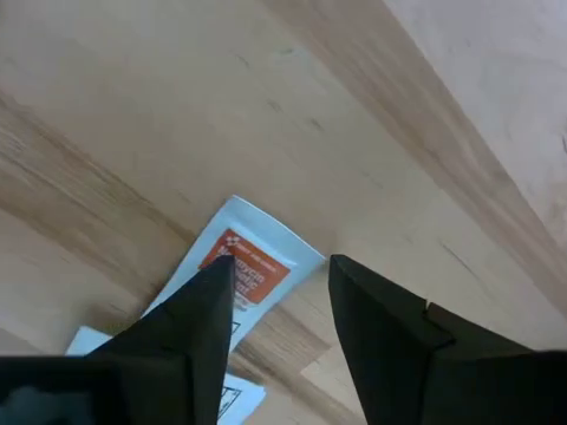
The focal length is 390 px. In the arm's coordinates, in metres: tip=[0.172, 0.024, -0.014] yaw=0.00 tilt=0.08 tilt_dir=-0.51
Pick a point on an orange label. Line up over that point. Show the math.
Orange label: pixel (253, 262)
Spot straight below the gripper: (289, 273)
Gap right in the picture ~ -0.011 m
Gap up in the picture ~ 0.004 m
Picture right, in the arm's axes = (cos(yaw), sin(yaw)) = (cos(0.00), sin(0.00)) = (1.000, 0.000)
Picture up, in the arm's axes = (-sin(yaw), cos(yaw)) = (0.000, 1.000)
Move = gap right * picture right + gap up * picture up = -0.011 * (1.000, 0.000) + 0.004 * (0.000, 1.000) = (-0.011, 0.004) m
Target = tip + move = (0.172, 0.024) + (-0.011, 0.004) = (0.161, 0.028) m
Distance to move = sqrt((-0.011)**2 + 0.004**2) = 0.012 m
Lined up before the move (within 0.02 m)? 0.012 < 0.02, so yes
